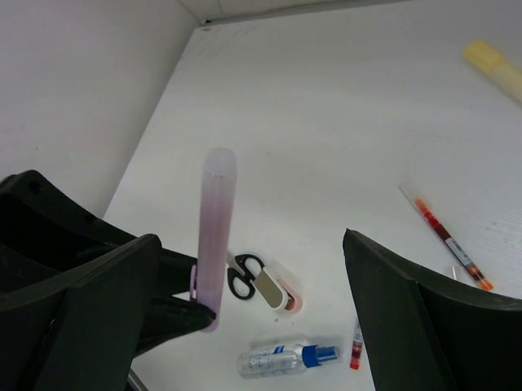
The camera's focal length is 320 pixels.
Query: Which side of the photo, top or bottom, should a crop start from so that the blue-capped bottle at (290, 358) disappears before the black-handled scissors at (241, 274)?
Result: bottom
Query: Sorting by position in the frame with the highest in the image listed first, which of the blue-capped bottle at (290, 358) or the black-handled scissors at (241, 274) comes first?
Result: the black-handled scissors
